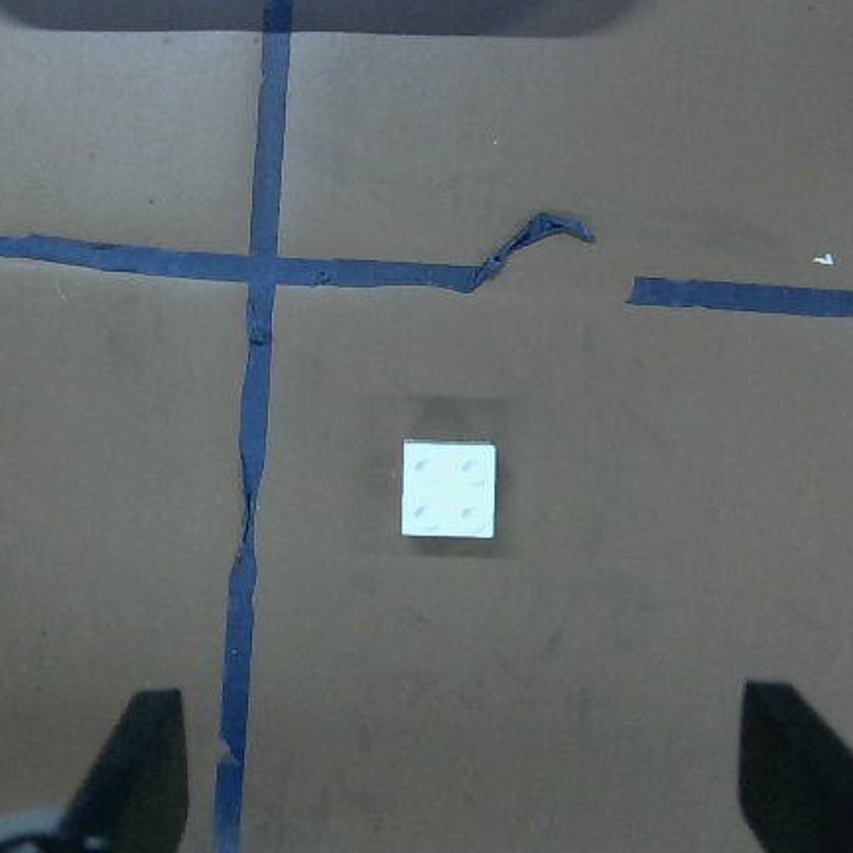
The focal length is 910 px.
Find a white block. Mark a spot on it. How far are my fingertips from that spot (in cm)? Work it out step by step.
Where the fingertips would meet: at (459, 716), depth: about 16.0 cm
White block: at (450, 477), depth: about 31.5 cm
Ahead = object depth - fingertip depth = 31.5 - 16.0 = 15.5 cm
Right of the fingertips: about 0.7 cm
Down from the fingertips: about -2.4 cm
Total distance = sqrt(ahead^2 + right^2 + down^2) = sqrt(15.5^2 + 0.7^2 + (-2.4)^2) = 15.7 cm
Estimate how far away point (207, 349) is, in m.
0.337
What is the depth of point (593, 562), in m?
0.334
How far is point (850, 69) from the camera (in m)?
0.331
